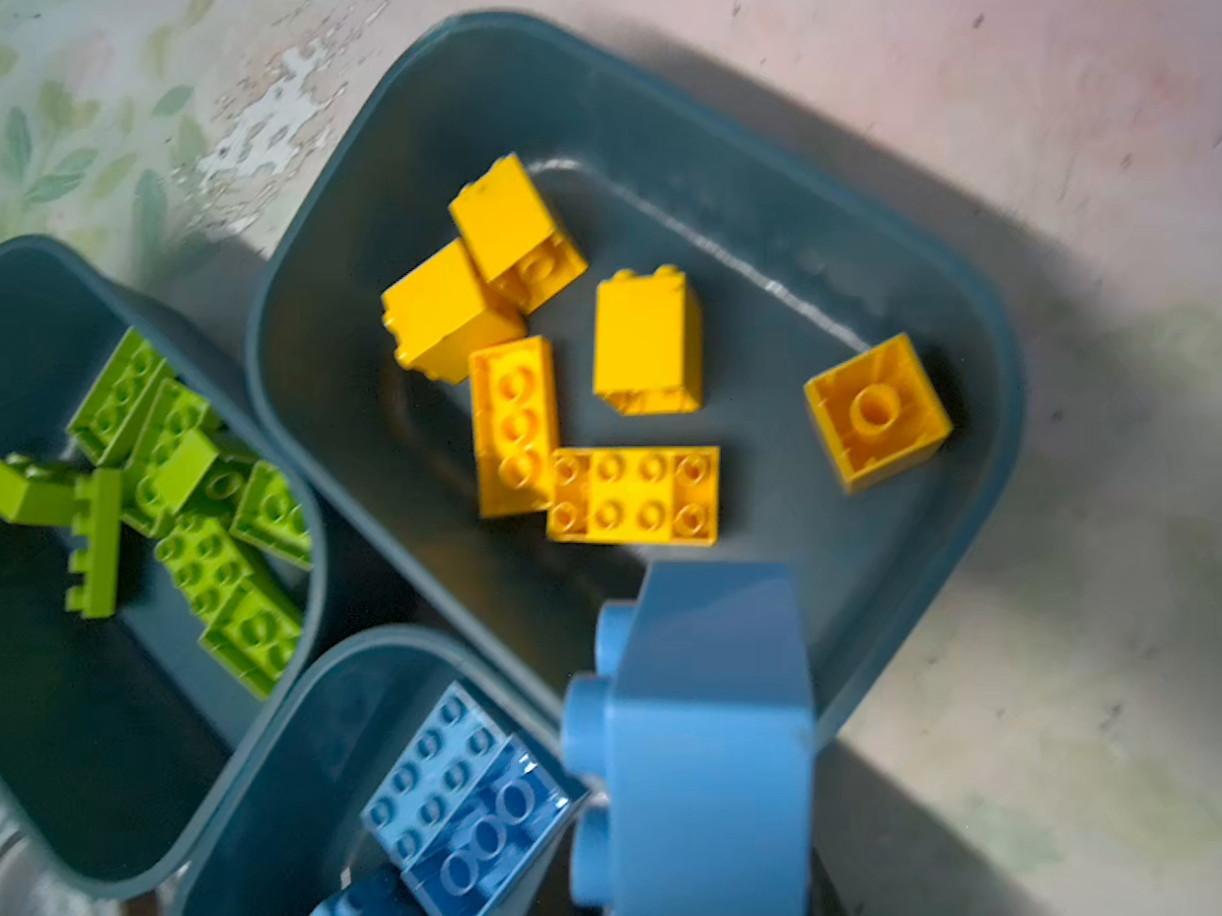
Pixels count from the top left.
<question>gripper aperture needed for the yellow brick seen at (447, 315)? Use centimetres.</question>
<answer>4.5 cm</answer>
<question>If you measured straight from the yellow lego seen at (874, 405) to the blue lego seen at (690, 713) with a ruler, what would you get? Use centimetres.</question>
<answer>16.2 cm</answer>
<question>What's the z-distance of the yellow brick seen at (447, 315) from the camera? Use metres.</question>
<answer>0.257 m</answer>
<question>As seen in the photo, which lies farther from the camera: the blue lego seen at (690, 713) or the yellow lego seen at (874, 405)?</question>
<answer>the yellow lego</answer>
